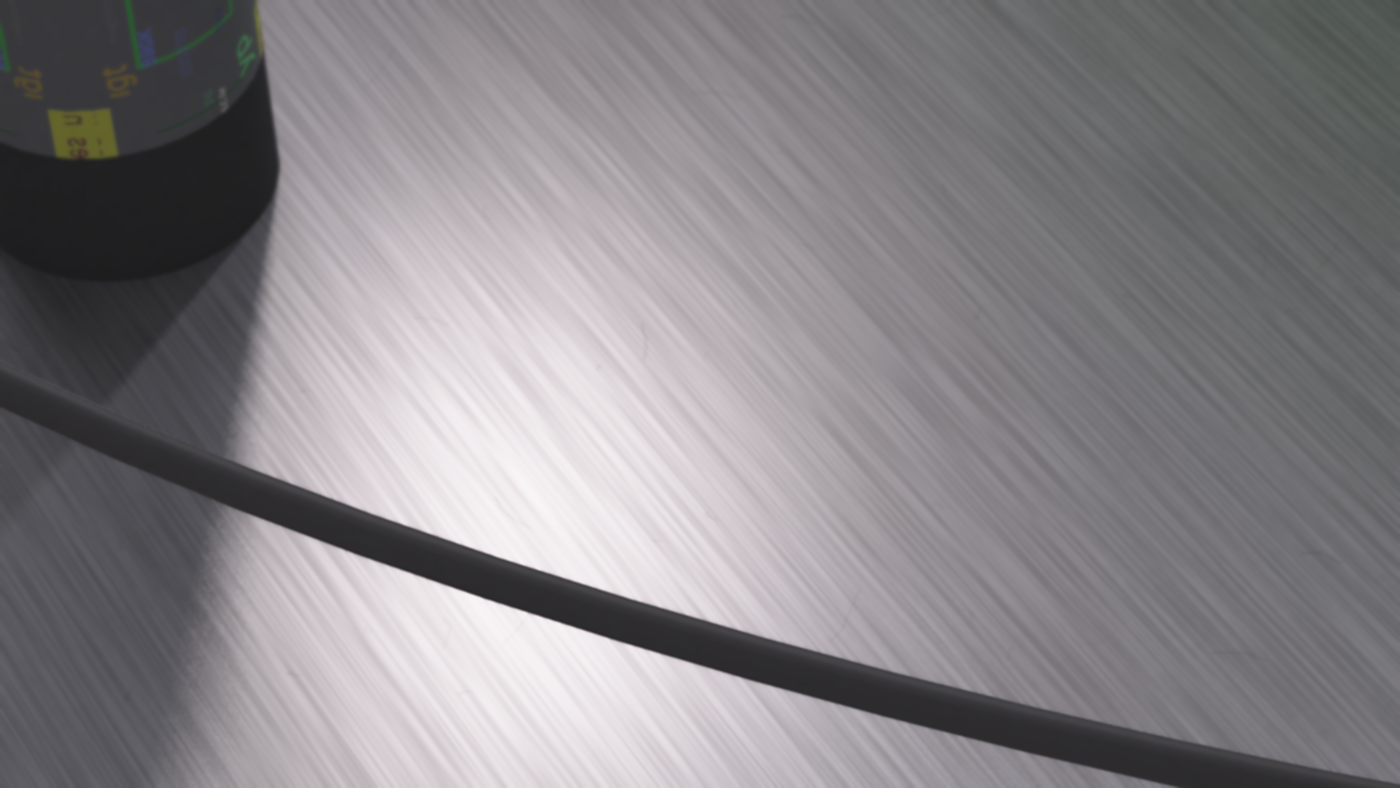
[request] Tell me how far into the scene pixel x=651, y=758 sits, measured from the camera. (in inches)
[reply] 34.6 inches.
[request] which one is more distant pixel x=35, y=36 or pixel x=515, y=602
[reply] Pixel x=35, y=36.
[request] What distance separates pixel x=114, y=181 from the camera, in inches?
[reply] 38.1 inches.
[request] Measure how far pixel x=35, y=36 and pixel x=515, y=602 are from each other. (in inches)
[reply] 14.6 inches.
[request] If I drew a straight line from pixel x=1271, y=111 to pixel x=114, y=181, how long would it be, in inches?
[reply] 11.2 inches.
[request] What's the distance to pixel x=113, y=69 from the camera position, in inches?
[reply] 37.2 inches.
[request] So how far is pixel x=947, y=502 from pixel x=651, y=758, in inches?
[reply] 3.9 inches.
